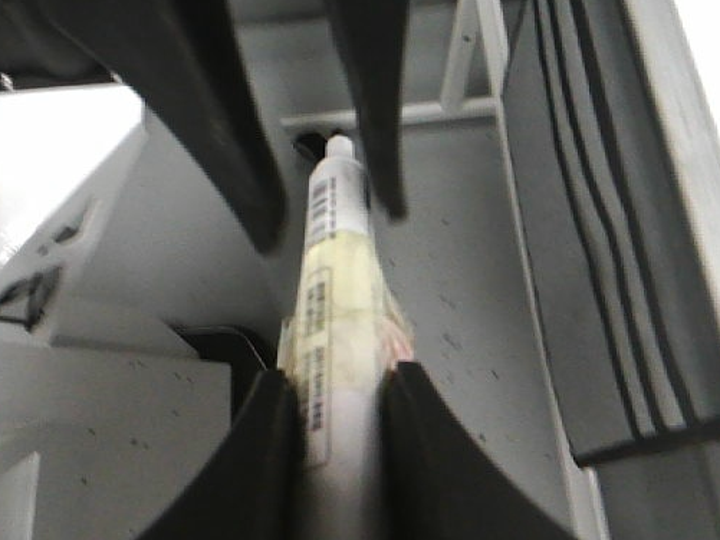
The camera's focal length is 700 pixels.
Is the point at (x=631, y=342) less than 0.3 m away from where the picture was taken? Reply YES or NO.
NO
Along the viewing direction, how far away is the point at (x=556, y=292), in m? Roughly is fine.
0.61 m
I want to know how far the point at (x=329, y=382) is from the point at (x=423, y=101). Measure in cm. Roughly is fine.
117 cm
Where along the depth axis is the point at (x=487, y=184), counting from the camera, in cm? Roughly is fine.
120 cm
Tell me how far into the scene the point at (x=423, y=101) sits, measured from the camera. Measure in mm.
1228 mm
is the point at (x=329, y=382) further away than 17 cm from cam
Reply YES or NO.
NO
